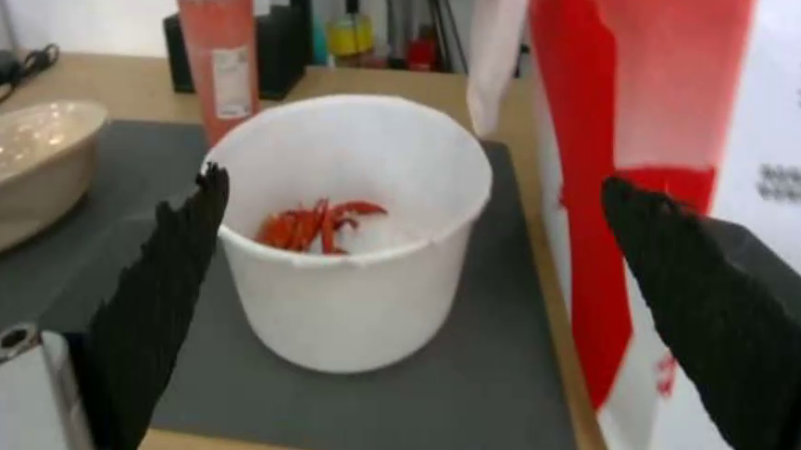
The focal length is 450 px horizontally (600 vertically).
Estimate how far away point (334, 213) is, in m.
0.464
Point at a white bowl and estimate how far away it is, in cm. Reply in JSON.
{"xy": [354, 312], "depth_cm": 29.6}
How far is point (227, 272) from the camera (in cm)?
42.0
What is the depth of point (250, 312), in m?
0.343
